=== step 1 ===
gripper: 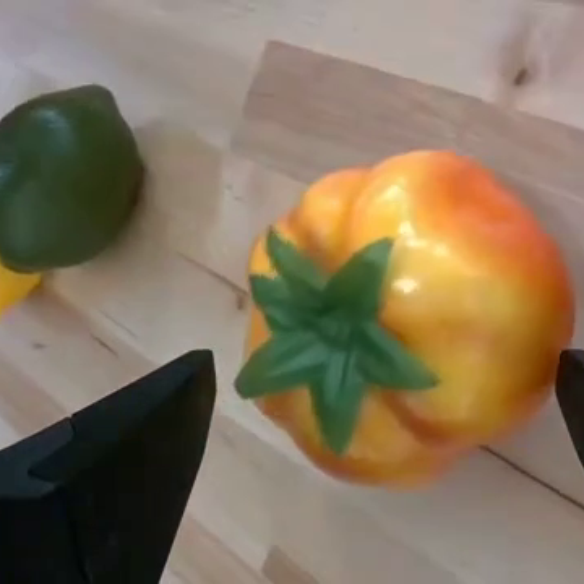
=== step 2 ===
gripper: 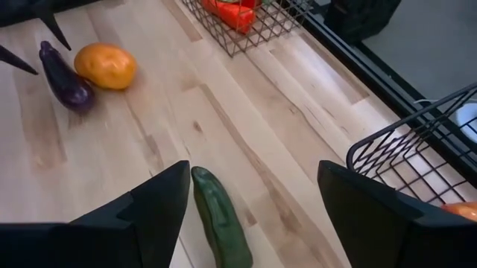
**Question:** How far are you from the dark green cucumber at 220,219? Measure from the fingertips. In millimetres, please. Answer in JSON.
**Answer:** {"value_mm": 165}

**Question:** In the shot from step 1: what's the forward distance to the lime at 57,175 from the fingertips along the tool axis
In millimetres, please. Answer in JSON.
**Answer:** {"value_mm": 88}

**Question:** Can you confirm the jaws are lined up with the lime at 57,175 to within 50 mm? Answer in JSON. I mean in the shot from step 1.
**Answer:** {"value": false}

